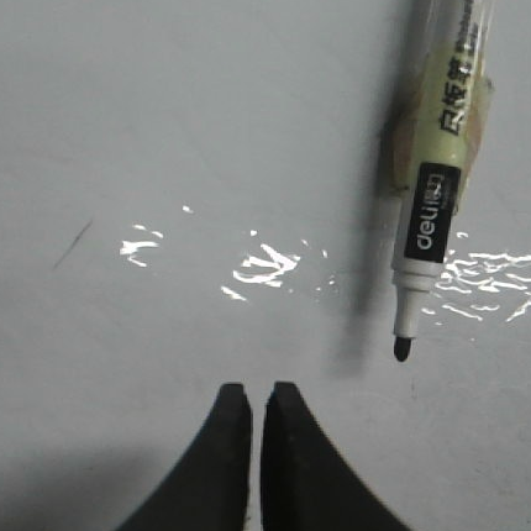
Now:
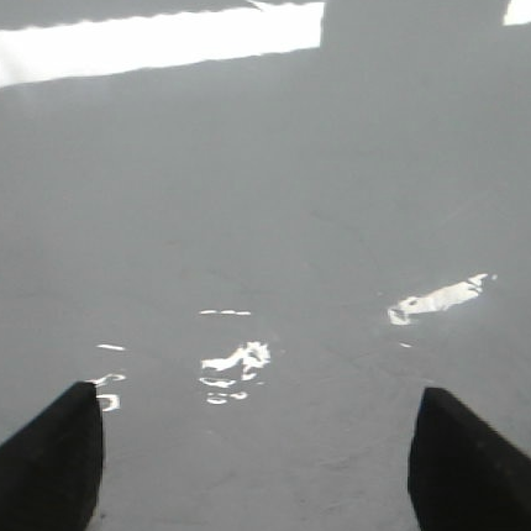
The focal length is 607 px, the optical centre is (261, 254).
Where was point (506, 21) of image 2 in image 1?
out of view
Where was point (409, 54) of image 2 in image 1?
out of view
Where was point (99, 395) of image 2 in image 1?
on the gripper
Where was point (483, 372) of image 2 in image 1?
out of view
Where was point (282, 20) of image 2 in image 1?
out of view
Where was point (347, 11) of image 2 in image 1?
out of view
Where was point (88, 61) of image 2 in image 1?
out of view
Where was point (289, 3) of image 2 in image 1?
out of view
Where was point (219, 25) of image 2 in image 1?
out of view
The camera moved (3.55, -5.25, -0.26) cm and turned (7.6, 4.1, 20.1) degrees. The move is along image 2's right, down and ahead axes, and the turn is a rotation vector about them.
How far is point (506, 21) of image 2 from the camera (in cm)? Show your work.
Match in image 1: out of view, so can't triangulate
Depth ≈ 27.7 cm
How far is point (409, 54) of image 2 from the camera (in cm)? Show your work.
Match in image 1: out of view, so can't triangulate
Depth ≈ 25.6 cm
